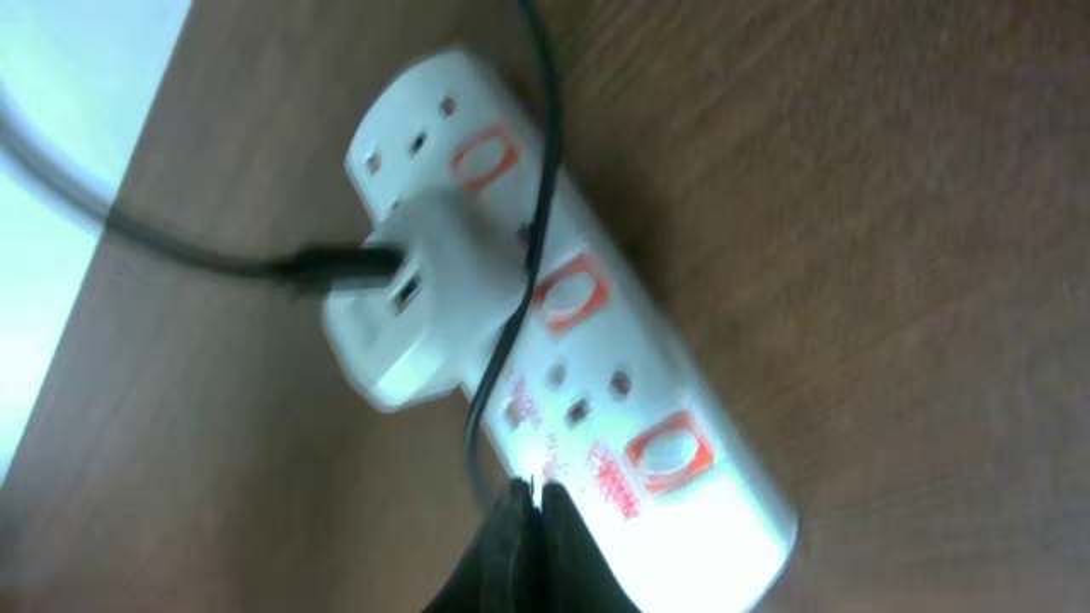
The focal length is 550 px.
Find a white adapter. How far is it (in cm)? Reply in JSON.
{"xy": [411, 329], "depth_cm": 15.7}
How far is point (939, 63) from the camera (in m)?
0.13
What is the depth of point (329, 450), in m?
0.29
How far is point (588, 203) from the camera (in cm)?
19.0
